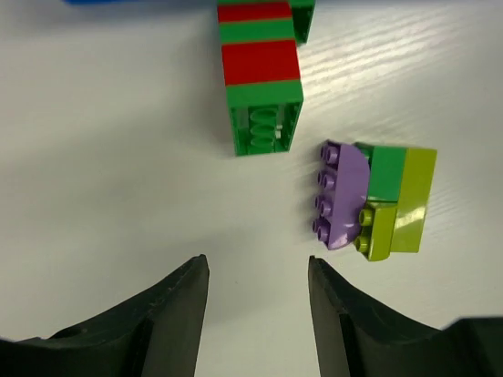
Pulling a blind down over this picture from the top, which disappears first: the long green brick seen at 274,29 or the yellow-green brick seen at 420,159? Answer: The long green brick.
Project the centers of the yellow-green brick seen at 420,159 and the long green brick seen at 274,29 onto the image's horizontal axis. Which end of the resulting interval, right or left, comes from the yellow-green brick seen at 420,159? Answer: Right.
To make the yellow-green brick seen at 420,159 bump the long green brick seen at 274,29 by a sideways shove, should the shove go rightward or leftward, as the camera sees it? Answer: Leftward.
